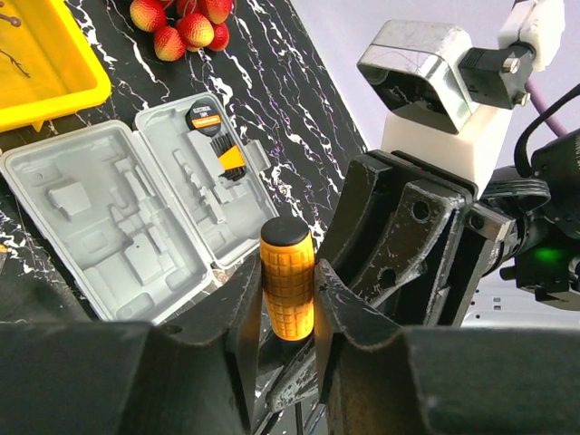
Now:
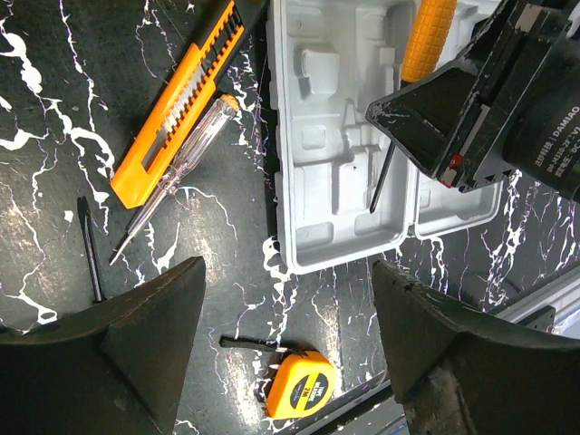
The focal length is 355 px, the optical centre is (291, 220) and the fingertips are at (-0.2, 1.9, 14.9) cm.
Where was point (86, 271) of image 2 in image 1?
out of view
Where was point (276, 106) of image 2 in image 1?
[44, 236]
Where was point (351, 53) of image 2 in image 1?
[93, 175]
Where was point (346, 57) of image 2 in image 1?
[91, 179]
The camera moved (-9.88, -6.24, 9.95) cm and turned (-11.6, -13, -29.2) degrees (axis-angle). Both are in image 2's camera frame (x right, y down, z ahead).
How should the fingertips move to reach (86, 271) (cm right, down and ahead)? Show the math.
Match in image 1: out of view, so can't triangulate
Depth by eye: about 22.3 cm
Right of the camera: about -13.1 cm
Down from the camera: about 3.2 cm
Offset = (right, down, depth) - fingertips = (-13.1, 3.2, 22.3) - (-0.2, 1.9, 14.9) = (-12.9, 1.3, 7.4) cm
Would closing now pinch that exact spot? no
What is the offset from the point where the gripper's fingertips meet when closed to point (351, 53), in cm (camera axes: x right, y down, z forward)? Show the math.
Match in image 1: (93, 175)
Lens distortion: small
Without the rotation = (93, 175) rotated by (11.6, 13, 29.2) degrees = (238, 37)
Parallax in x = 238 - 351 = -113 px
Pixels from centre = 238 - 291 = -53 px
Depth = (focal length * move right - pixels from centre * move ahead) / parallax = (355 * (-9.88) - (-53) * 9.95) / (-113) = (-3507.4 - (-527.35)) / (-113) = -2980.05 / (-113) = 26.4 cm
Right of the camera: about 4.5 cm
Down from the camera: about -12.6 cm
Offset = (right, down, depth) - fingertips = (4.5, -12.6, 26.4) - (-0.2, 1.9, 14.9) = (4.7, -14.5, 11.5) cm
Would closing now pinch that exact spot? no
